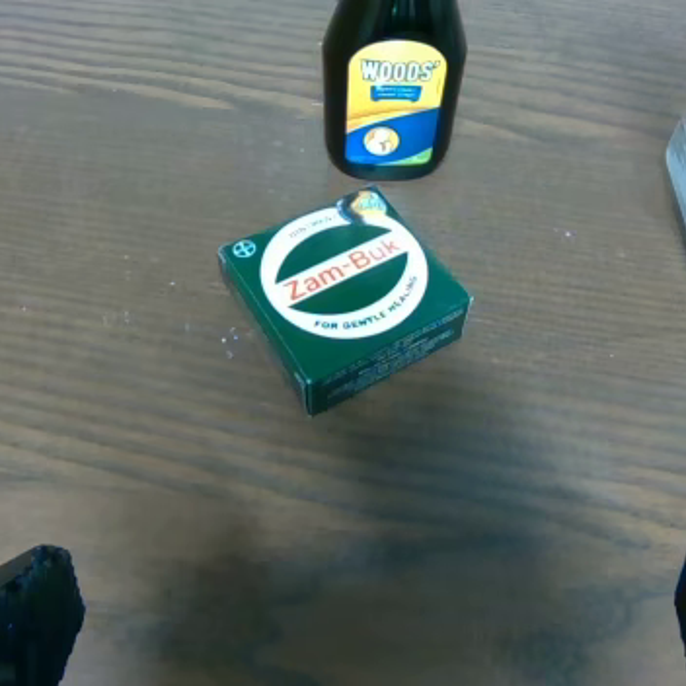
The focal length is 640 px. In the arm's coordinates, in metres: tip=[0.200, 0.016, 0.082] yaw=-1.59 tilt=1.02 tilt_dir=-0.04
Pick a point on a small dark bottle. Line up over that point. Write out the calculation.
Small dark bottle: pixel (394, 41)
Where the gripper would land: (344, 655)
Gap right in the image ≈ 0.011 m
Gap up in the image ≈ 0.185 m
Image right, in the arm's axes = (cos(yaw), sin(yaw)) = (cos(-1.59), sin(-1.59)) = (-0.019, -1.000)
Image up, in the arm's axes = (-sin(yaw), cos(yaw)) = (1.000, -0.019)
Move = gap right × image right + gap up × image up = 0.011 × (-0.019, -1.000) + 0.185 × (1.000, -0.019) = (0.185, -0.015) m
New position = tip + move = (0.200, 0.016) + (0.185, -0.015) = (0.385, 0.001) m
Length of the move = √(0.185² + (-0.015)²) = 0.186 m
Lined up to begin with (within 0.02 m)? 0.186 ≥ 0.02, so no
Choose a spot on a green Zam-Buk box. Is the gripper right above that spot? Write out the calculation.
Green Zam-Buk box: pixel (355, 301)
Where the gripper would land: (344, 655)
Gap right in the image ≈ 0.001 m
Gap up in the image ≈ 0.103 m
Image right, in the arm's axes = (cos(yaw), sin(yaw)) = (cos(-1.59), sin(-1.59)) = (-0.019, -1.000)
Image up, in the arm's axes = (-sin(yaw), cos(yaw)) = (1.000, -0.019)
Move = gap right × image right + gap up × image up = 0.001 × (-0.019, -1.000) + 0.103 × (1.000, -0.019) = (0.103, -0.003) m
New position = tip + move = (0.200, 0.016) + (0.103, -0.003) = (0.303, 0.013) m
Length of the move = √(0.103² + (-0.003)²) = 0.103 m
Lined up (within 0.02 m)? 0.103 ≥ 0.02, so no
